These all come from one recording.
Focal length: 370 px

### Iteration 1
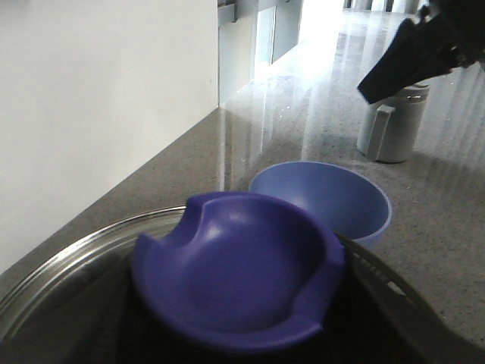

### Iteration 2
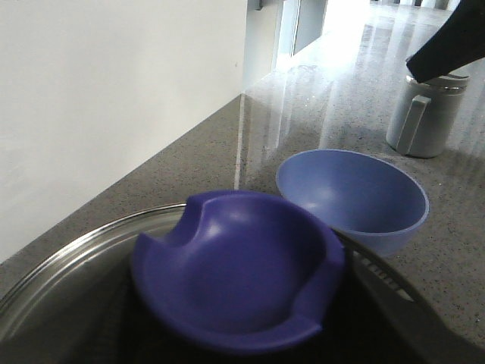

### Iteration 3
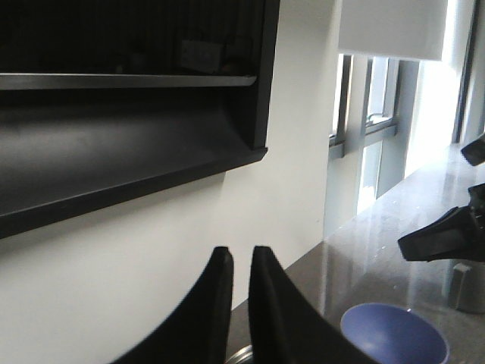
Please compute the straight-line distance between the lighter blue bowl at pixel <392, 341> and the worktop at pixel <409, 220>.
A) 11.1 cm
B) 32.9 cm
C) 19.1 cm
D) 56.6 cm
D

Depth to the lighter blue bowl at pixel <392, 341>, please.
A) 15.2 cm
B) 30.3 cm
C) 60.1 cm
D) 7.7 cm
C

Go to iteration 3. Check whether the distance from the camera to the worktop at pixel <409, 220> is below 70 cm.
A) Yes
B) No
B

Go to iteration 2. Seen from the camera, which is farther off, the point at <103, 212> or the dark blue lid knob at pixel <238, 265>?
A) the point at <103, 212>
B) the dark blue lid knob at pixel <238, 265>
A

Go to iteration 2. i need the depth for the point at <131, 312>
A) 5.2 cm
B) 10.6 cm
B

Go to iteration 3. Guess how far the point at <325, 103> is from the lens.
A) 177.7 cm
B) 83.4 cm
B

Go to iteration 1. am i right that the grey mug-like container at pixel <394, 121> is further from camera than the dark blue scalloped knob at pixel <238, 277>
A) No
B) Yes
B

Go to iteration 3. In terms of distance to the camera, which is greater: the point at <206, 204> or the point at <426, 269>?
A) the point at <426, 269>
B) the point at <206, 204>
A

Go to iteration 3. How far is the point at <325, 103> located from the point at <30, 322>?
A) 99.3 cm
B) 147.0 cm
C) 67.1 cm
C

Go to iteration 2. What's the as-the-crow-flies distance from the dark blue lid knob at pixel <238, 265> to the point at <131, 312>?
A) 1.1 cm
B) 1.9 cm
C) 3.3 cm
C

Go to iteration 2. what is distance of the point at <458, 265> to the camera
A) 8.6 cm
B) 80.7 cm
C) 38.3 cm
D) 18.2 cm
C

